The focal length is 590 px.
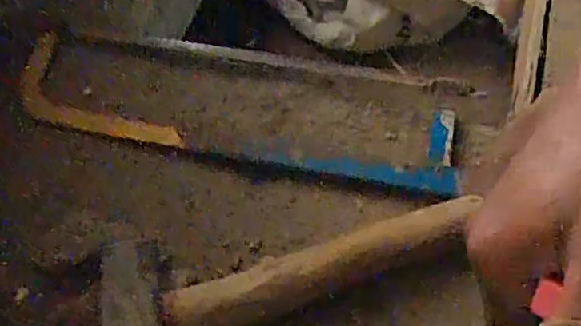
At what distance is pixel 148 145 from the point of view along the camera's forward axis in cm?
45.2

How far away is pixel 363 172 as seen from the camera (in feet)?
1.44

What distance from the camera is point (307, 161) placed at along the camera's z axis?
17.43 inches

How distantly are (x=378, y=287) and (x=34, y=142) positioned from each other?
0.28 metres

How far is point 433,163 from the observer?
1.442 feet

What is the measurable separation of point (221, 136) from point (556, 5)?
32.3 cm

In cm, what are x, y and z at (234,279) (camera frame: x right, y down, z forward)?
(-3.6, 7.5, 37.9)

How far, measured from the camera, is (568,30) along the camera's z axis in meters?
0.51

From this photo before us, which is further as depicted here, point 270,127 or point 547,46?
point 547,46

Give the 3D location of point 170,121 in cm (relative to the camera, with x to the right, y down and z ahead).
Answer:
(-9.6, -3.3, 46.7)

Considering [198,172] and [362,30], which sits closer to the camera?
[198,172]

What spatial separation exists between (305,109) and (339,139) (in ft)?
0.12

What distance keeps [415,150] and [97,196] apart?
240 mm

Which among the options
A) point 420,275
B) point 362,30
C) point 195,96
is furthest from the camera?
point 362,30

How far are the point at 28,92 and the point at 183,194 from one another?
159mm

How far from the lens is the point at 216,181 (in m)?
0.44

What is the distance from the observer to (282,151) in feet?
1.47

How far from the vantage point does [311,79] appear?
478 mm

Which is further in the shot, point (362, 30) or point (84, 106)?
point (362, 30)

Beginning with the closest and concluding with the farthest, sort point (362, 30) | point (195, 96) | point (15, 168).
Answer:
point (15, 168) < point (195, 96) < point (362, 30)

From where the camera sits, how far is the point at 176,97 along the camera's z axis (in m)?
0.48

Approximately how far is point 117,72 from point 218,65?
0.08 m

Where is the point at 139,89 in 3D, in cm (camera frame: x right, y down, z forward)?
(-12.3, -6.0, 47.8)
